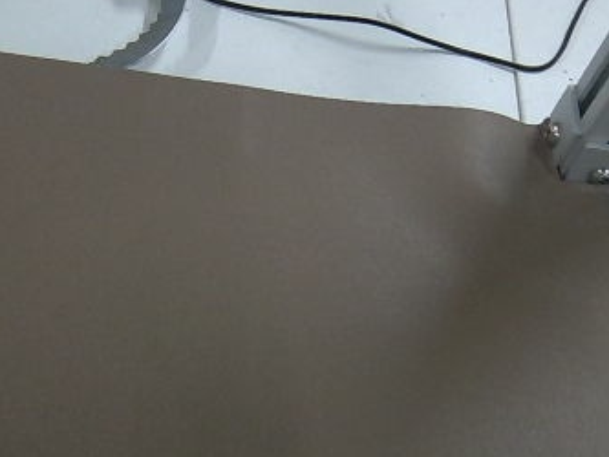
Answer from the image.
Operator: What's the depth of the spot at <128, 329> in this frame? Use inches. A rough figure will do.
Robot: Its depth is about 11 in.
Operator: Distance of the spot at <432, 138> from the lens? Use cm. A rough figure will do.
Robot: Roughly 35 cm.
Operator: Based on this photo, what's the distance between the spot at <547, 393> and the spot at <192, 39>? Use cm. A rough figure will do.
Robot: I get 31 cm.
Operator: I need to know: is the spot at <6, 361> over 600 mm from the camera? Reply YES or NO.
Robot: NO
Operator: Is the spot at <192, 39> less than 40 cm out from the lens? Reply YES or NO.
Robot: NO
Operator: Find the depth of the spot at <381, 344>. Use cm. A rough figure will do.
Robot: 29 cm, roughly.
